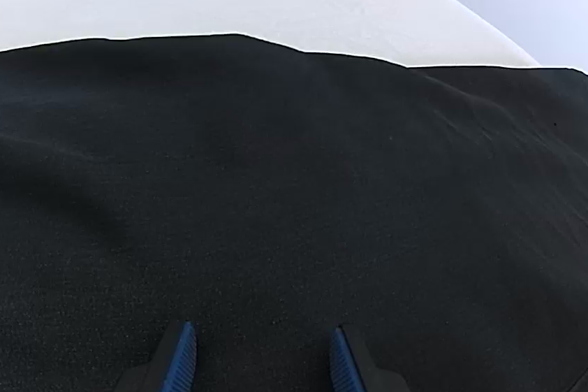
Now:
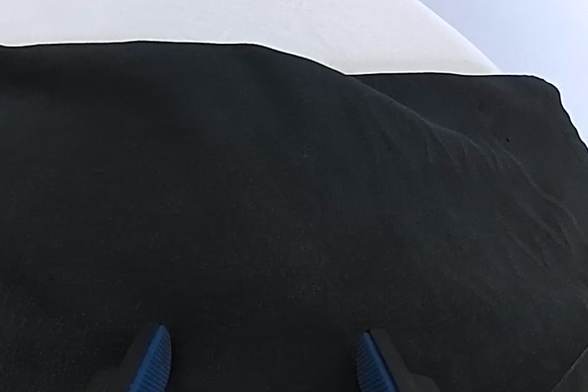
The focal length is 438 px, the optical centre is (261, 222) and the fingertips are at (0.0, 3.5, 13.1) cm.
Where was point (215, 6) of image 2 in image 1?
[292, 14]
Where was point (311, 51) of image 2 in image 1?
[381, 54]
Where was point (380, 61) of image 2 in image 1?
[438, 58]
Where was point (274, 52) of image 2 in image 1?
[353, 58]
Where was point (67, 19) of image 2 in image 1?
[157, 21]
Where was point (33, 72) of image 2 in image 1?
[140, 63]
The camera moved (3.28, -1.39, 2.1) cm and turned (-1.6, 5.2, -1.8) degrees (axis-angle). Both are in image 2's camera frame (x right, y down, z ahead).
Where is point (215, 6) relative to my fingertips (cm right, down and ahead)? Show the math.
In image 1: (292, 14)
Lens distortion: too large to triangulate
Estimated depth ~ 27.5 cm
Right of the camera ~ -3.2 cm
Down from the camera ~ -14.9 cm
Offset = (right, down, depth) - fingertips = (-3.2, -14.9, 27.5) - (0.0, 3.5, 13.1) = (-3.2, -18.4, 14.4) cm
Is that point where the fingertips would close? no
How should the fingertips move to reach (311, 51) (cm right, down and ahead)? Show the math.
In image 1: (381, 54)
Lens distortion: too large to triangulate
Estimated depth ~ 26.1 cm
Right of the camera ~ 3.2 cm
Down from the camera ~ -10.8 cm
Offset = (right, down, depth) - fingertips = (3.2, -10.8, 26.1) - (0.0, 3.5, 13.1) = (3.2, -14.3, 13.0) cm
Is that point where the fingertips would close? no
